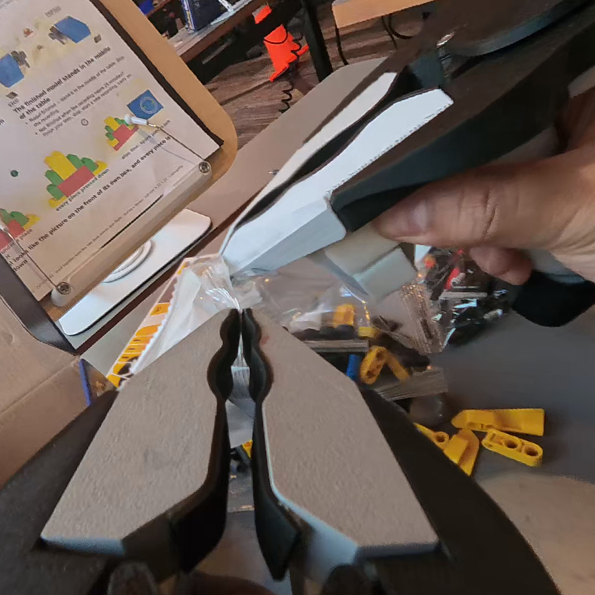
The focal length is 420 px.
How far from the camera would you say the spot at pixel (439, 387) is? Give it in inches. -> The spot at pixel (439, 387) appears at a camera distance of 7.6 in.
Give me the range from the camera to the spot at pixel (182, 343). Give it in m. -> The distance between the lens and the spot at pixel (182, 343) is 0.107 m.
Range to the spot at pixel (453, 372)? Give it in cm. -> Relative to the camera, the spot at pixel (453, 372) sits at a depth of 24.5 cm.
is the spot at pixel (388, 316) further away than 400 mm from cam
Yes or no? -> No
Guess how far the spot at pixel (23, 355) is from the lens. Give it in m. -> Along the camera's viewing axis, the spot at pixel (23, 355) is 0.293 m out.
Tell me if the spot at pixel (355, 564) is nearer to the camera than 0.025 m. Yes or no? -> No
